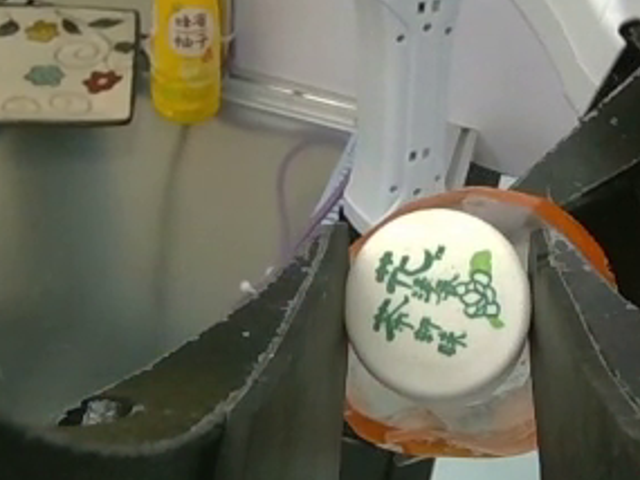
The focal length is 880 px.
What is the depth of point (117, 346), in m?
0.678
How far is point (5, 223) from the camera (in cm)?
75.5
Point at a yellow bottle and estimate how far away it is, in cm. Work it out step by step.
Pixel: (185, 84)
Edges: (153, 14), (218, 14)
Size in the image = 218 - 153 = 65 px
Real size ≈ 6.0 cm
Depth = focal length * real size / size in the image = 880 * 6.0 / 65 = 81.2 cm
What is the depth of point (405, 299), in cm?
13.4
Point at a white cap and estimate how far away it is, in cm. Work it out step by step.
Pixel: (441, 297)
Edges: (439, 209), (439, 400)
Size in the image = 400 - 209 = 191 px
Real size ≈ 2.9 cm
Depth = focal length * real size / size in the image = 880 * 2.9 / 191 = 13.4 cm
